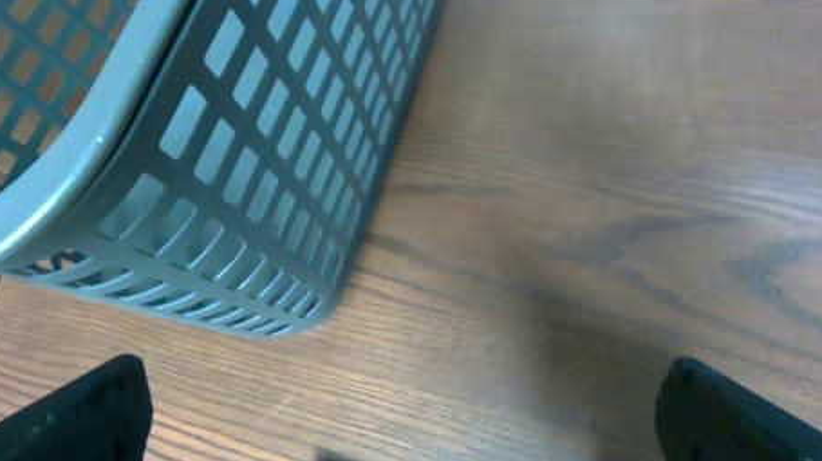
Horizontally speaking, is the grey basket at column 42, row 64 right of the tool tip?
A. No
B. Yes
A
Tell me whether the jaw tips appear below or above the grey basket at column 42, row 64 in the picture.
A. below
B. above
A
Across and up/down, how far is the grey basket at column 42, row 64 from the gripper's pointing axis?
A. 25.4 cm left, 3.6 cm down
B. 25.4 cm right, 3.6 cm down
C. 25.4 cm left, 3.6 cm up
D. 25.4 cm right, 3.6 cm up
A
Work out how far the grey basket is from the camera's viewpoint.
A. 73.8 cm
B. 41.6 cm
B
